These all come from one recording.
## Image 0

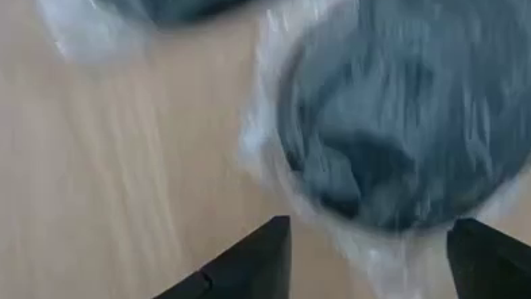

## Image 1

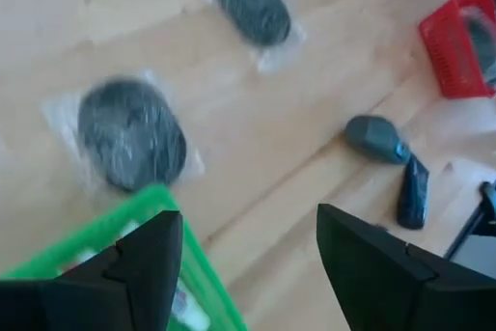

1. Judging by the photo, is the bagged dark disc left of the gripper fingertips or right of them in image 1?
Left
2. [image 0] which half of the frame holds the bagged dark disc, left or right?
Right
